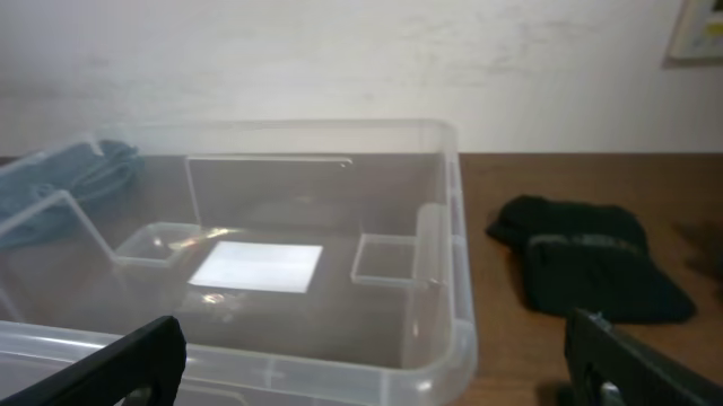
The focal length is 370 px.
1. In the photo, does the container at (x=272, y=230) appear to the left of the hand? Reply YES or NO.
YES
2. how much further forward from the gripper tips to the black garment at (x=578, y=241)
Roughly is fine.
~9 inches
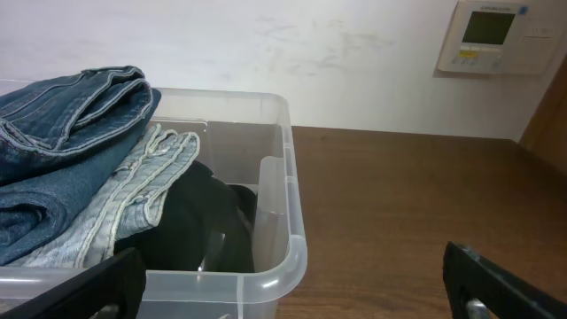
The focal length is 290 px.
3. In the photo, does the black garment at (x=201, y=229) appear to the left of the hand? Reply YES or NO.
YES
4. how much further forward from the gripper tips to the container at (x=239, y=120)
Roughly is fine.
~11 inches
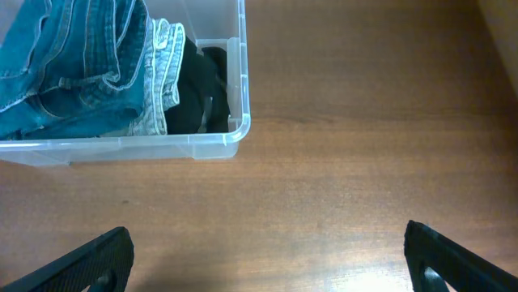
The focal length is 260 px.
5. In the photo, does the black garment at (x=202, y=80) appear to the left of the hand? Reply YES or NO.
YES
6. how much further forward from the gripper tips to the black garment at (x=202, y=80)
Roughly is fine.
~13 inches
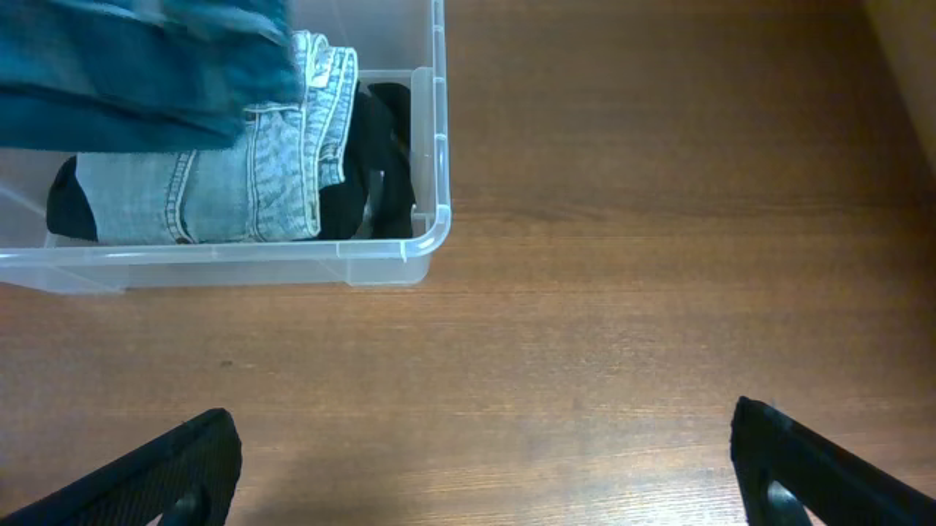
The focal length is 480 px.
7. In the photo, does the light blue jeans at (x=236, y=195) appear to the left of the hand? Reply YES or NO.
YES
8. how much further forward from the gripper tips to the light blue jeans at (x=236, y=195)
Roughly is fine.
~10 inches
